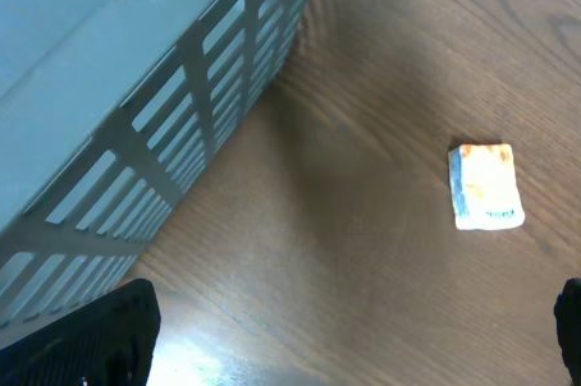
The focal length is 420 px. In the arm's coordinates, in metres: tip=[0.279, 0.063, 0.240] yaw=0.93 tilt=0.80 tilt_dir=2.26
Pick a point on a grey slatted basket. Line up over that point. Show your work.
Grey slatted basket: pixel (59, 198)
Going straight down, the gripper lands at: (276, 295)
Error right in the image ≈ -0.080 m
Error up in the image ≈ 0.028 m
Image right, in the arm's axes = (cos(yaw), sin(yaw)) = (cos(0.93), sin(0.93)) = (0.598, 0.802)
Image up, in the arm's axes = (-sin(yaw), cos(yaw)) = (-0.802, 0.598)
Move = error right × image right + error up × image up = -0.080 × (0.598, 0.802) + 0.028 × (-0.802, 0.598) = (-0.070, -0.047) m
Target = tip + move = (0.279, 0.063) + (-0.070, -0.047) = (0.209, 0.016) m
Distance to move = √((-0.070)² + (-0.047)²) = 0.084 m
Lined up before moving (within 0.02 m)? 0.084 ≥ 0.02, so no
